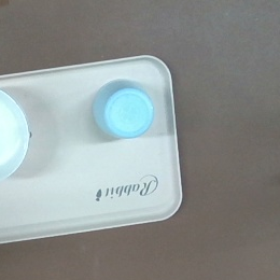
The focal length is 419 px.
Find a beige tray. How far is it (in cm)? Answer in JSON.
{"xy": [62, 221], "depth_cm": 57.6}
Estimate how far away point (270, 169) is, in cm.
57.4
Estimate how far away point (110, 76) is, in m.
0.54
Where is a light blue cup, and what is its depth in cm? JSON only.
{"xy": [124, 111], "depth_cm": 45.5}
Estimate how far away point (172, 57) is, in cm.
53.7
